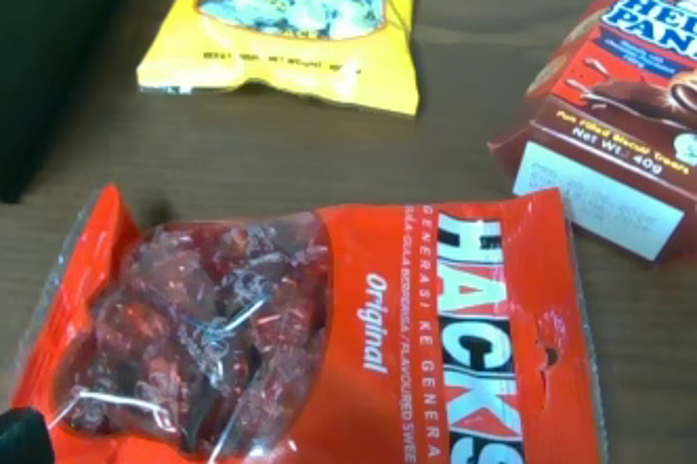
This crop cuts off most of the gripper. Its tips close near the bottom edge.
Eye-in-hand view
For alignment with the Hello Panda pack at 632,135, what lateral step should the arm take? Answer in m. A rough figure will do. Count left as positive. -0.08
